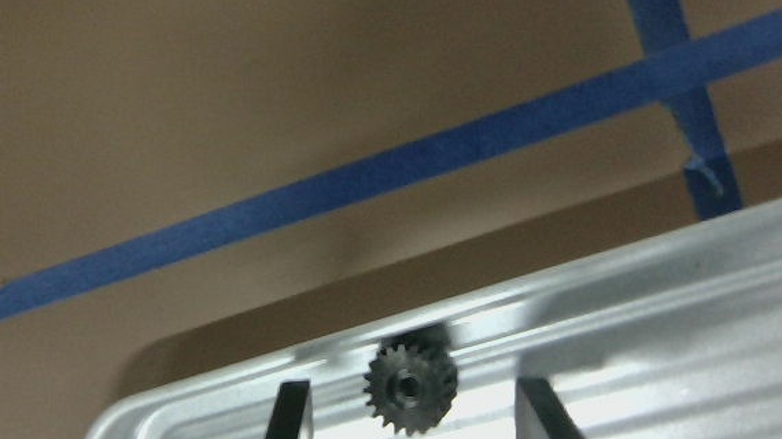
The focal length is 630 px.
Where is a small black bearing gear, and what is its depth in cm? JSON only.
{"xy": [412, 377], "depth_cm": 15.2}
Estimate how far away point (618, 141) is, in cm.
14.4
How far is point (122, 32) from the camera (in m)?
0.17
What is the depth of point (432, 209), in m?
0.15
